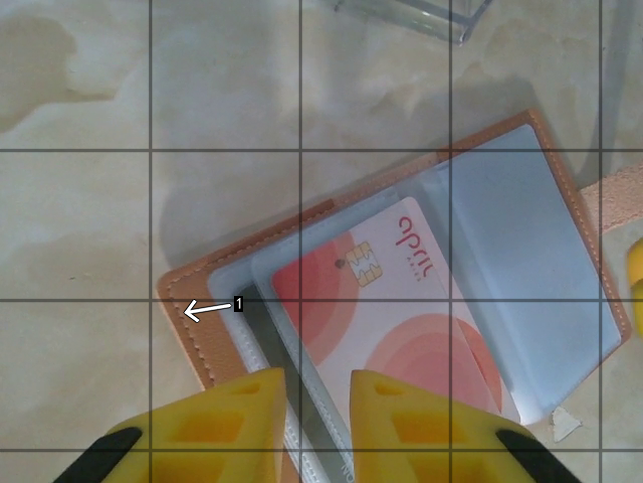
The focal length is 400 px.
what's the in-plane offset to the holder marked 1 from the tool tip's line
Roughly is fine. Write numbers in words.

Left four centimetres / up one centimetre.

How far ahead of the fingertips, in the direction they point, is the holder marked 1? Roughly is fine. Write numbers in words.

Two centimetres.

